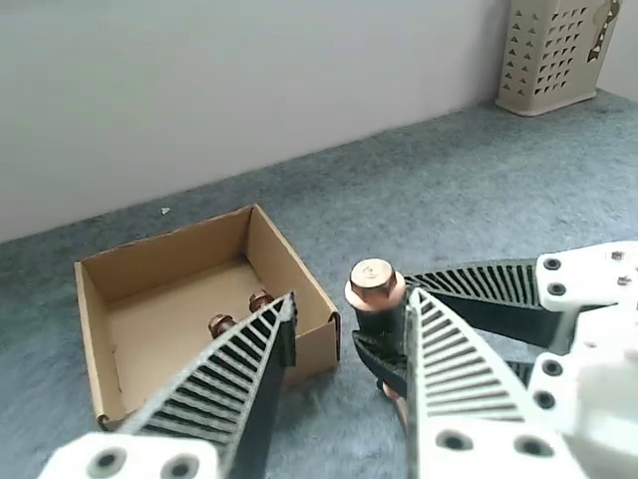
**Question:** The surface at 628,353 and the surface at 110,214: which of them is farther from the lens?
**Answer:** the surface at 110,214

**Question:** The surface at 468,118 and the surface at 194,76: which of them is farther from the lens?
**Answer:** the surface at 468,118

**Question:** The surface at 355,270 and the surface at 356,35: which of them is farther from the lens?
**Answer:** the surface at 356,35

